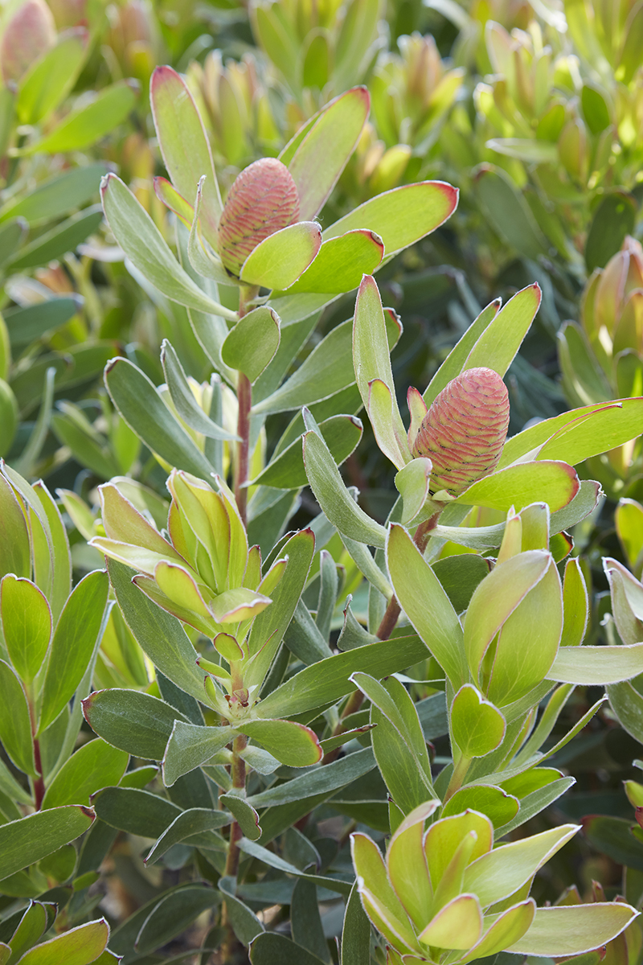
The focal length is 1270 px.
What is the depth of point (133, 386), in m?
0.521
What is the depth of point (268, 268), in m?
0.458
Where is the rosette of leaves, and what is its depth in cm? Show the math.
Pixel: (276, 218)
Endpoints: (105, 201), (440, 221)
Size in pixels = √((440 − 105)² + (221 − 201)²) = 336 px
Real size ≈ 12.8 cm
Depth = focal length × real size ÷ size in pixels = 1270 × 12.8 ÷ 336 = 48.4 cm
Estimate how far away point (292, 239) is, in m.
0.441
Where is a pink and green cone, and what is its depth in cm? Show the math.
Pixel: (464, 430)
Endpoints: (436, 491), (489, 368)
Size in pixels = √((489 − 436)² + (491 − 368)²) = 134 px
Real size ≈ 4.4 cm
Depth = focal length × real size ÷ size in pixels = 1270 × 4.4 ÷ 134 = 41.7 cm
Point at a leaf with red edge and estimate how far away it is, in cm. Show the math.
Pixel: (184, 144)
Endpoints: (159, 67), (215, 244)
Size in pixels = √((215 − 159)² + (244 − 67)²) = 186 px
Real size ≈ 7.4 cm
Depth = focal length × real size ÷ size in pixels = 1270 × 7.4 ÷ 186 = 50.5 cm
